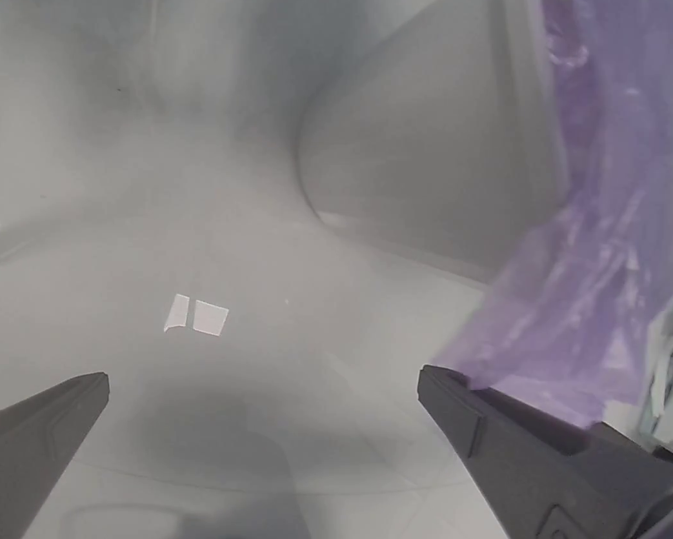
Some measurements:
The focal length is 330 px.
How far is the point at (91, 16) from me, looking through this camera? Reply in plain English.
The point at (91, 16) sits about 177 millimeters away.
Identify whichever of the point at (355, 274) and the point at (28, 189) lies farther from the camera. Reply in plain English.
the point at (355, 274)
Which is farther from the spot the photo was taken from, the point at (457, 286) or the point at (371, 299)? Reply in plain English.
It would be the point at (457, 286).
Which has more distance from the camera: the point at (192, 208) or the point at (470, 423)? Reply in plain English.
The point at (192, 208).
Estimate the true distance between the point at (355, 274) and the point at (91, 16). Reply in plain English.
It's about 352 millimeters.
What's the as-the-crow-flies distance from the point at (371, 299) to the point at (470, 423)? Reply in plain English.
Around 289 millimeters.
